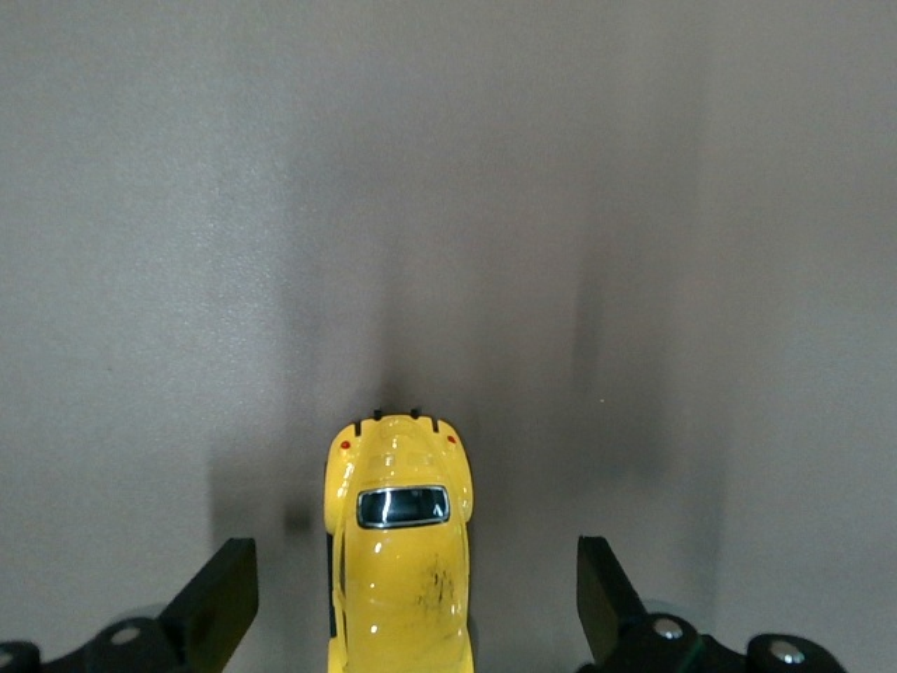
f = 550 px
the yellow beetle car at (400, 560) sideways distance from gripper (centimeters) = 0.4 to the left
